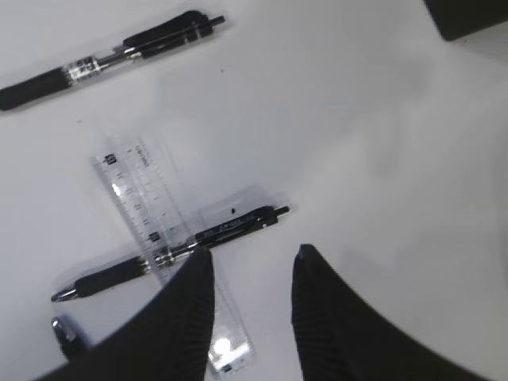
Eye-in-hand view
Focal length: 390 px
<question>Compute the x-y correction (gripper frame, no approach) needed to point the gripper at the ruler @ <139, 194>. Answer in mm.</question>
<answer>The sideways and vertical offset from the gripper's axis to the ruler @ <139, 194> is 60 millimeters left and 25 millimeters down.</answer>
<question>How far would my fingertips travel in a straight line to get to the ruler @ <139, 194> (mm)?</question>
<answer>The ruler @ <139, 194> lies roughly 113 millimeters from the fingertips.</answer>
